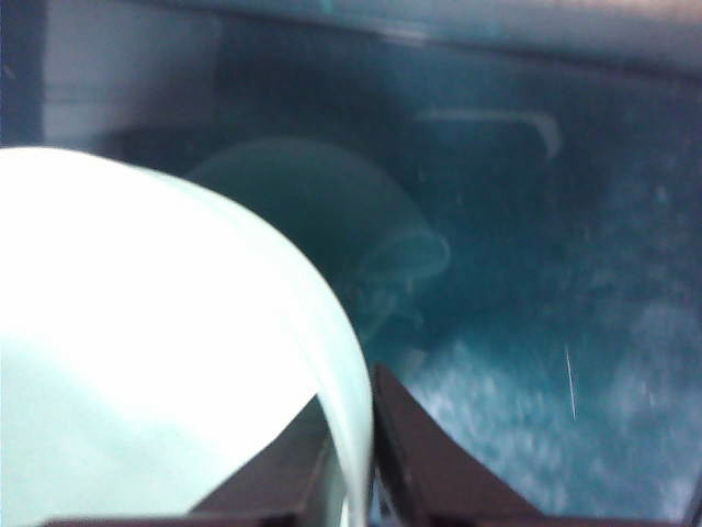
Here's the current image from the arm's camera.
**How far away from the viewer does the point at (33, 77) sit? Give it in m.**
About 0.140 meters from the camera.

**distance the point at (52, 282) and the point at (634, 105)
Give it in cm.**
They're about 14.5 centimeters apart.

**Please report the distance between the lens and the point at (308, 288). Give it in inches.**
It's 4.1 inches away.

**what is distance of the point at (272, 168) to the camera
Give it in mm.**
131 millimeters, roughly.

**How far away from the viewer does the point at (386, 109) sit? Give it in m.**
It's 0.122 meters away.

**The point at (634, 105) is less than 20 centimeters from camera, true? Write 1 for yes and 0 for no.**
1

